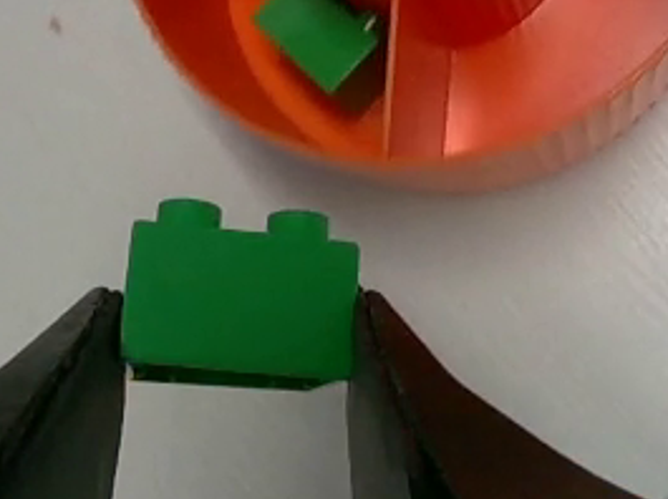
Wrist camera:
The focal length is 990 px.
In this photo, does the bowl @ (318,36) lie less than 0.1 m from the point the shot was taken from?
nope

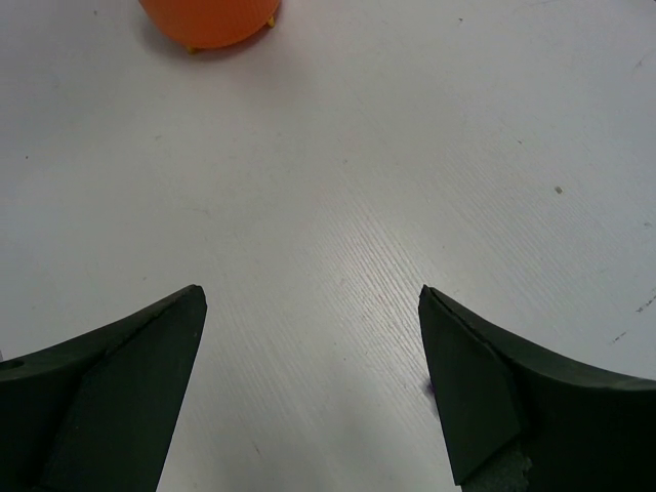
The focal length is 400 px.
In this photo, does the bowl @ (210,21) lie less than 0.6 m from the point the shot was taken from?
yep

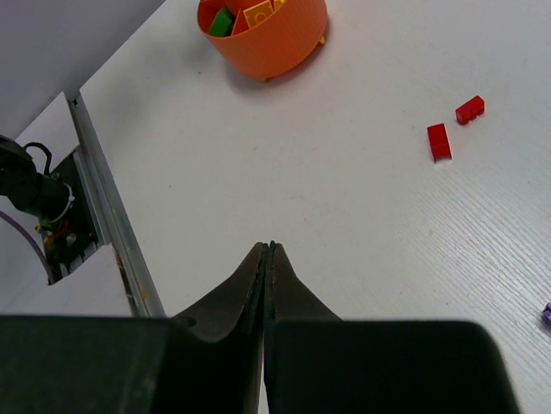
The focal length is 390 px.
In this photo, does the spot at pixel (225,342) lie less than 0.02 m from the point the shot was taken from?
nope

